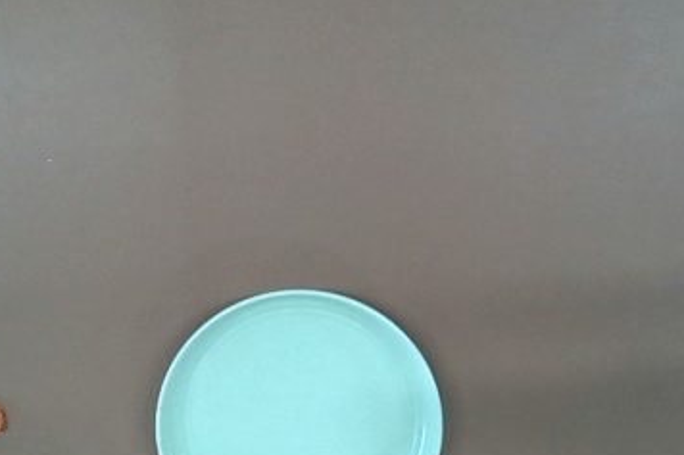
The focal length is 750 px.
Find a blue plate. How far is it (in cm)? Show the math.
Location: (298, 411)
Opposite edges: (156, 426), (440, 426)
Span in the image = 440 − 156 = 284 px
True span ≈ 19.8 cm
Distance from the camera = focal length × true span / span in the image = 750 × 19.8 / 284 = 52.3 cm
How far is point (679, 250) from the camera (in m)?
0.52
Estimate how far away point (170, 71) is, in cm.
50.3
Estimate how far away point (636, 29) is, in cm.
49.4
